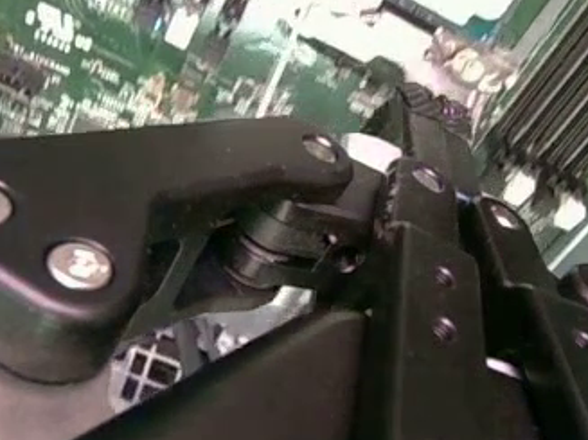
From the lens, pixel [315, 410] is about 3 inches away.
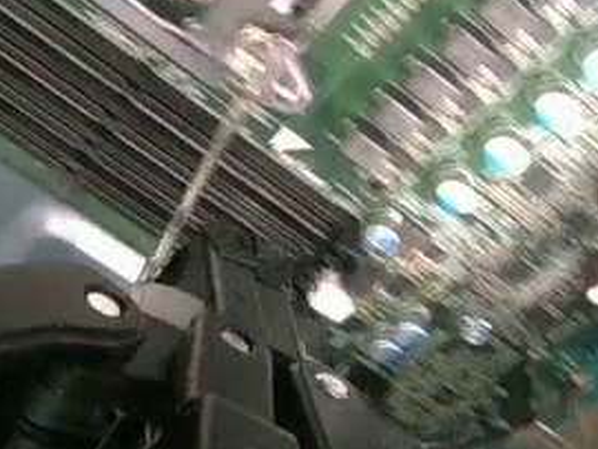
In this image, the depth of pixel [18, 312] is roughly 4 inches.
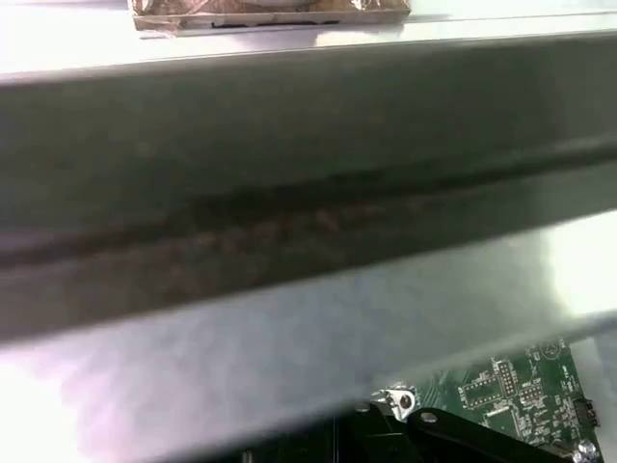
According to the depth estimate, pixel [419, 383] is 7 inches from the camera.
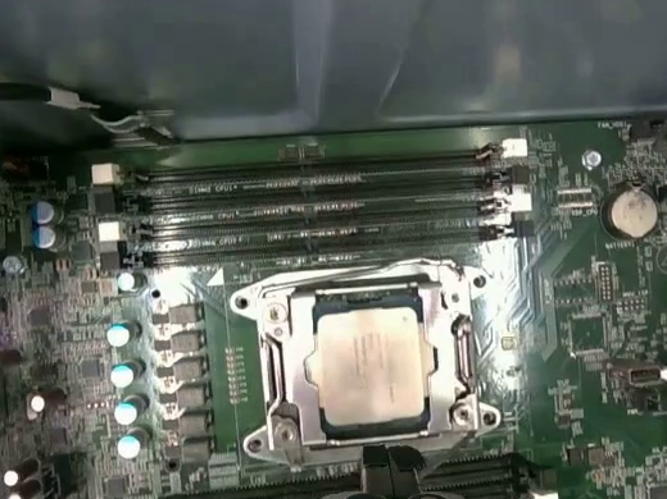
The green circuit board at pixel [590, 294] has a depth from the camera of 8 inches.
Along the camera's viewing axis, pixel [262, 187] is 8 inches out.
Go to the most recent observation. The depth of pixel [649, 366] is 8 inches.
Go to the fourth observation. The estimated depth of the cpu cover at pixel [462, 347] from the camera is 8 inches.
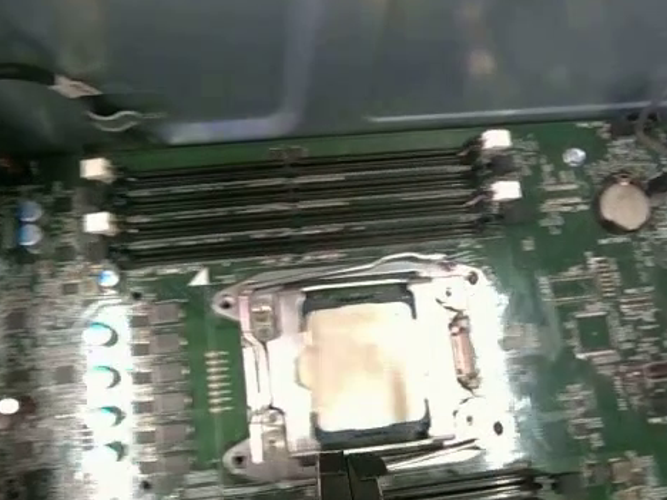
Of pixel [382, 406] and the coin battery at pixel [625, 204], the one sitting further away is the coin battery at pixel [625, 204].
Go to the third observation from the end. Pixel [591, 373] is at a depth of 8 inches.
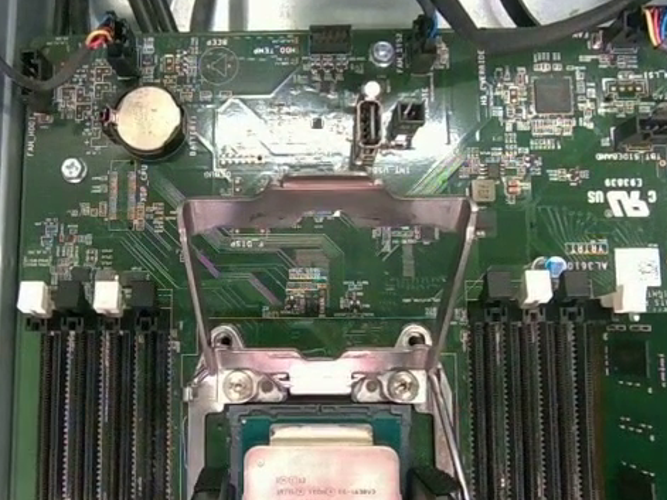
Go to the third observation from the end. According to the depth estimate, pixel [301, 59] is 6 inches from the camera.
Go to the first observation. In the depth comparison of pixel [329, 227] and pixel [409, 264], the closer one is pixel [409, 264].
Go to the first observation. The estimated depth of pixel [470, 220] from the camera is 5 inches.
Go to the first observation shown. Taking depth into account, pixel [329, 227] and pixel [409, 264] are 1 inch apart.
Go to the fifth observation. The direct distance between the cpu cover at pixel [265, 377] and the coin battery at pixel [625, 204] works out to 6 inches.
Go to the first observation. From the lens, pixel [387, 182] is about 5 inches away.
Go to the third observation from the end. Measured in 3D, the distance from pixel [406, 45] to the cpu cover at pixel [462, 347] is 5 inches.
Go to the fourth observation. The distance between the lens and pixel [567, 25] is 5 inches.
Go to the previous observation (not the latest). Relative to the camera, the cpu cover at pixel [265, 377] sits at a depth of 8 inches.
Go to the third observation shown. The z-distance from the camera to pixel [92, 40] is 8 inches.
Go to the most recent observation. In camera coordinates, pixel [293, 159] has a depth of 7 inches.
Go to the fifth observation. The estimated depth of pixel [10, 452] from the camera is 7 inches.
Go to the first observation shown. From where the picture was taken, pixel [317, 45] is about 9 inches away.
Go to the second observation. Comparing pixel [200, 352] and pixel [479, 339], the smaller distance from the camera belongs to pixel [200, 352].
